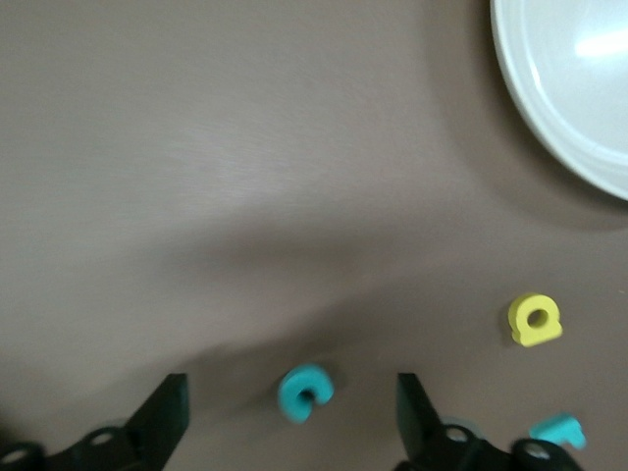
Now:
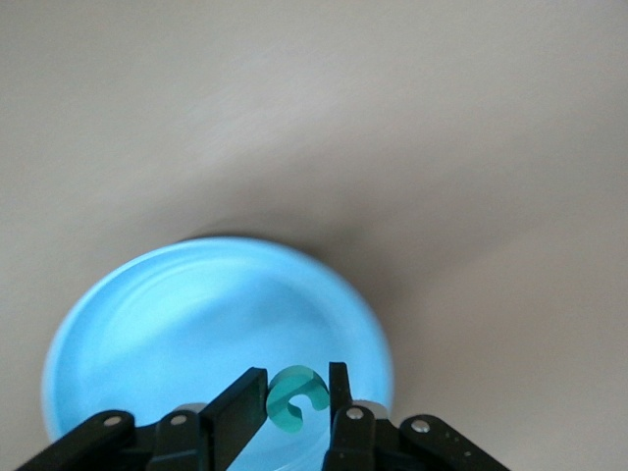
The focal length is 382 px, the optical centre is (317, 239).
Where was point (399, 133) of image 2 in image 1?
[128, 259]
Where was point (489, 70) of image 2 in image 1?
[256, 194]
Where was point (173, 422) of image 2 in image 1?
on the gripper
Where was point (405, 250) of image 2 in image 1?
[125, 410]
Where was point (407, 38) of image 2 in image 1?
[148, 144]
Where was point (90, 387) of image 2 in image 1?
out of view
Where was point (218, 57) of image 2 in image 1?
out of view
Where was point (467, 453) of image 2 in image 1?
on the gripper
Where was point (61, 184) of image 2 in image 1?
out of view
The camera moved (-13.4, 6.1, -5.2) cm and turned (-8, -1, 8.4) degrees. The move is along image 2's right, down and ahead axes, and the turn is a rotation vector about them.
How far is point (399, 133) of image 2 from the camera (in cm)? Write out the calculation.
In image 1: (128, 259)
Lens distortion: small
Corrected for the turn = (128, 259) rotated by (8, 1, -8.4) degrees = (138, 232)
Parallax in x = 138 - 399 = -261 px
Pixels from centre = 138 - 317 = -179 px
Depth = (focal length * move right - pixels from centre * move ahead) / parallax = (382 * (-13.4) - (-179) * (-5.2)) / (-261) = (-5118.8 - 930.8) / (-261) = -6049.6 / (-261) = 23.2 cm
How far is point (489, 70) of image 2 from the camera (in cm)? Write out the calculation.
In image 1: (256, 194)
Lens distortion: small
Corrected for the turn = (256, 194) rotated by (8, 1, -8.4) degrees = (251, 148)
Parallax in x = 251 - 489 = -238 px
Pixels from centre = 251 - 317 = -66 px
Depth = (focal length * move right - pixels from centre * move ahead) / parallax = (382 * (-13.4) - (-66) * (-5.2)) / (-238) = (-5118.8 - 343.2) / (-238) = -5462 / (-238) = 22.9 cm
